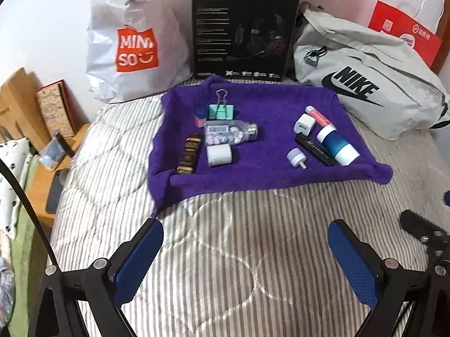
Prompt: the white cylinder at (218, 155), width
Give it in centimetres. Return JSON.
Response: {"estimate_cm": 3.5}

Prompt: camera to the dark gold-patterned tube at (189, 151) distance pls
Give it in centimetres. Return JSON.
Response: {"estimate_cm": 29.5}

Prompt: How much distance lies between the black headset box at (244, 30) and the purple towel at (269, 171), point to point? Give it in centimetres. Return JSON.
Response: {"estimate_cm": 29.3}

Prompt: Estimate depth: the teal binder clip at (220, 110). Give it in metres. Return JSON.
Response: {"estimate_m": 0.344}

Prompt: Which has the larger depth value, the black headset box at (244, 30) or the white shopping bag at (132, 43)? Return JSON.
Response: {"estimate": "black headset box"}

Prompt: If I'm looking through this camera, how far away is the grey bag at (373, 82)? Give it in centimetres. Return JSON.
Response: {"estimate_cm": 32.1}

